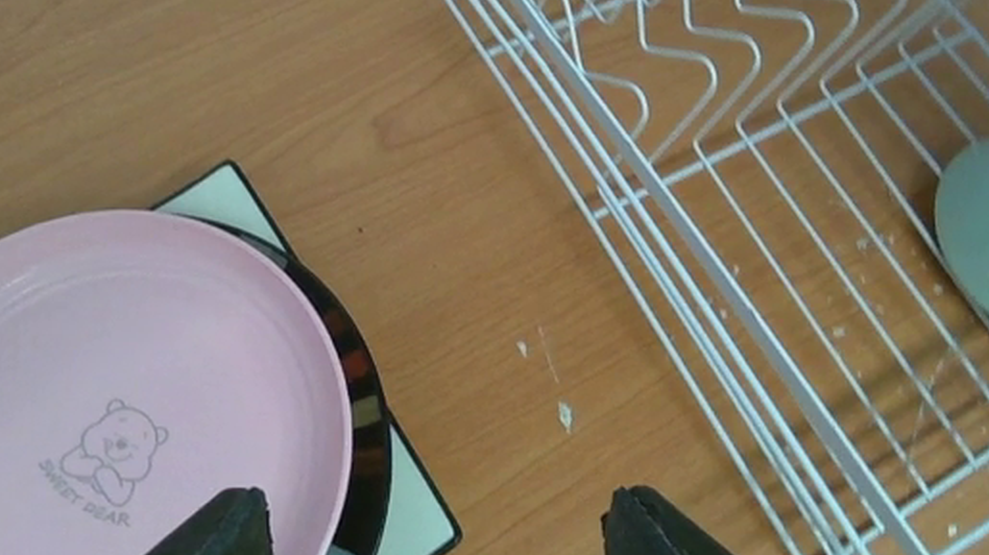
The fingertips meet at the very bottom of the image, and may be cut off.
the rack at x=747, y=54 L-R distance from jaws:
Right: 7 inches.
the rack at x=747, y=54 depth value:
18 inches.
